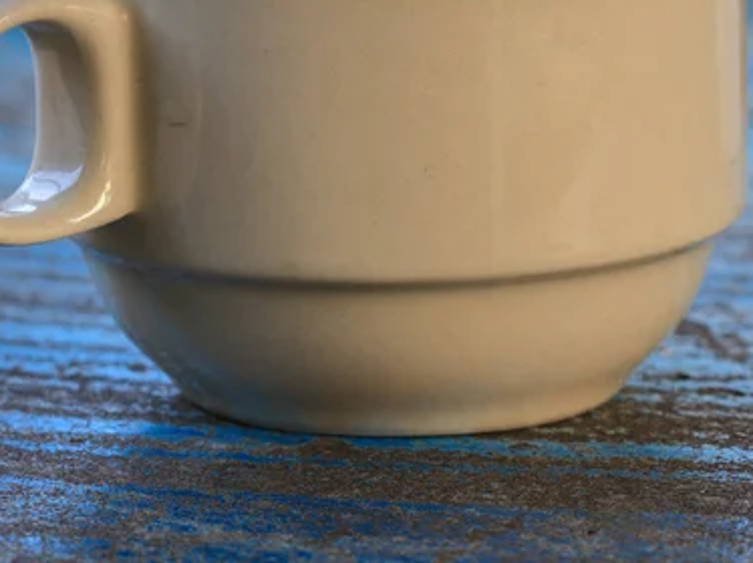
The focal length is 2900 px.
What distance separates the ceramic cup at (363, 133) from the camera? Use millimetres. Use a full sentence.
The distance between the lens and the ceramic cup at (363, 133) is 338 mm.
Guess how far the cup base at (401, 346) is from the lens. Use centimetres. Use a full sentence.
The distance from the camera to the cup base at (401, 346) is 35 cm.
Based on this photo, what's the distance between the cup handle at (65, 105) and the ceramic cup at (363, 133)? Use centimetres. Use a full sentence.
The real-world distance between the cup handle at (65, 105) and the ceramic cup at (363, 133) is approximately 4 cm.
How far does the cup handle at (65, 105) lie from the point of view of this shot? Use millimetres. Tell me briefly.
The depth of the cup handle at (65, 105) is 353 mm.
